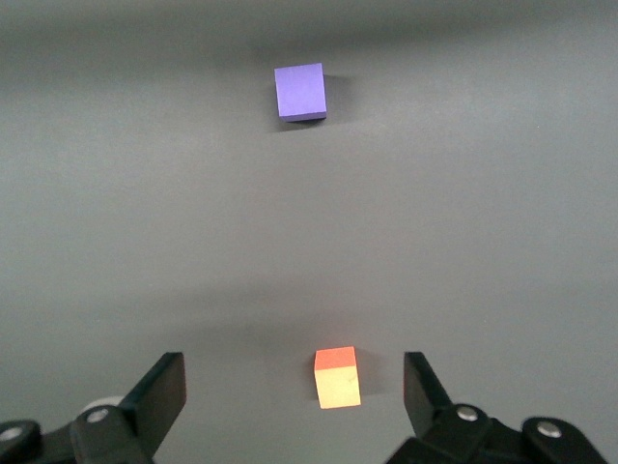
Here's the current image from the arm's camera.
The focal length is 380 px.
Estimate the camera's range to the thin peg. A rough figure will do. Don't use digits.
not visible
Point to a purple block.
(300,92)
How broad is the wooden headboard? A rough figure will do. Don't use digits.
no wooden headboard in this image
